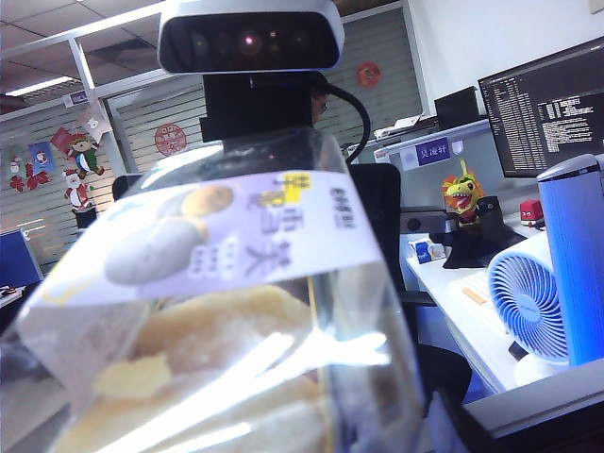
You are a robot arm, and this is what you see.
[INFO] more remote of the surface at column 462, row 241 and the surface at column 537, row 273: the surface at column 462, row 241
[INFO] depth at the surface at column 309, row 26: 16.8 cm
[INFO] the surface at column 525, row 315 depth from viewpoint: 64.8 cm
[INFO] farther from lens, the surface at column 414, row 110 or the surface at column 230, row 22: the surface at column 414, row 110
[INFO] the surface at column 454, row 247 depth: 135.1 cm
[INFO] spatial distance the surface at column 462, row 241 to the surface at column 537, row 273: 76.9 cm
